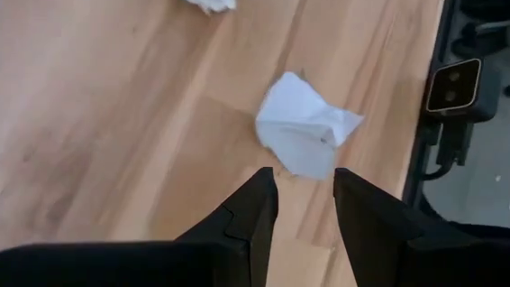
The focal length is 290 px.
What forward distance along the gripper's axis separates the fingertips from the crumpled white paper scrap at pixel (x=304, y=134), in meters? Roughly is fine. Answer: Around 0.10 meters to go.
